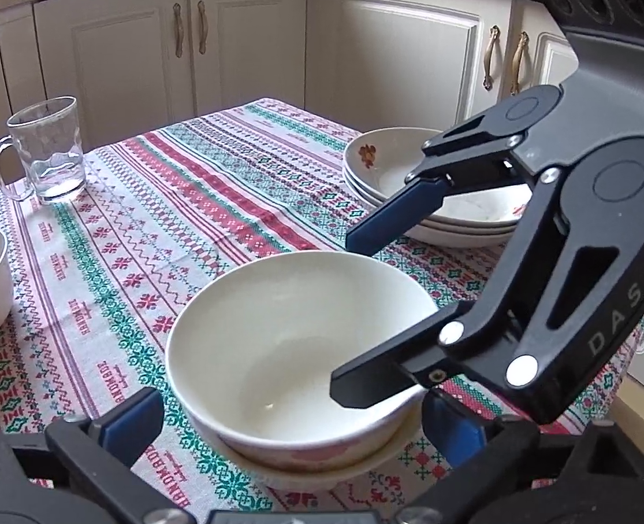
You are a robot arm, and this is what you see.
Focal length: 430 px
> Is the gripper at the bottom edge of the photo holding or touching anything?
No, its fingers are open and don't appear to be holding anything.
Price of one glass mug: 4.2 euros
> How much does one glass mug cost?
One glass mug costs 4.2 euros.
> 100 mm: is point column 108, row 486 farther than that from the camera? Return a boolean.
false
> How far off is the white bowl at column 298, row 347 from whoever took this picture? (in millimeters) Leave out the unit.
207
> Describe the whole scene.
A table covered with a red, green and white patterned cloth holds stacked white bowls, a stack of shallow dishes and a clear glass mug. A black robotic gripper with blue pads reaches in from the right, and more gripper fingers show along the bottom edge. Light-coloured cabinets with metal handles stand in the background.
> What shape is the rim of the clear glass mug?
Round
